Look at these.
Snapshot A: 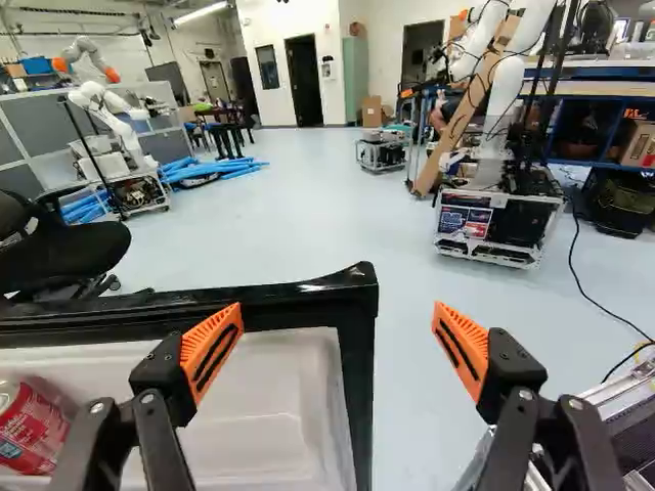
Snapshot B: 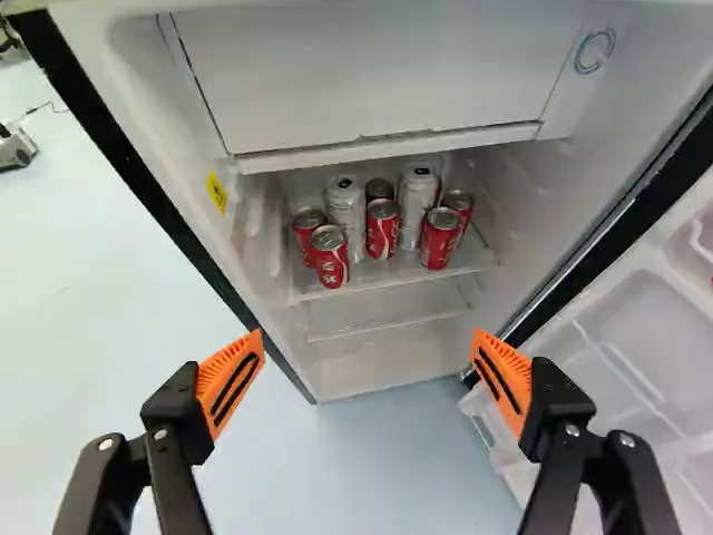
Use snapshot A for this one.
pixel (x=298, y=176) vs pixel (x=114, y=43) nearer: Pixel (x=298, y=176).
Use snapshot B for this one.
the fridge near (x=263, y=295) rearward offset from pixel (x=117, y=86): 0.6 feet.
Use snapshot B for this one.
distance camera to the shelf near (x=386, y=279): 1.5 feet.
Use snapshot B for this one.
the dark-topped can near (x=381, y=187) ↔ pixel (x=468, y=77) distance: 0.8 feet.
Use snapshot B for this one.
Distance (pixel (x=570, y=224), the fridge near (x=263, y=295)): 1.3 feet.
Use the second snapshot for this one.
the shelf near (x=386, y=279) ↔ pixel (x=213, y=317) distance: 2.3 feet.
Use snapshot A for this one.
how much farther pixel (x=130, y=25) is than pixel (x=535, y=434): 18.3 feet.
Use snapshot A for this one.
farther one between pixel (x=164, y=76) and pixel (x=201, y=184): Pixel (x=164, y=76).
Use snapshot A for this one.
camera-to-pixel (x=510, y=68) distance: 3.5 feet.
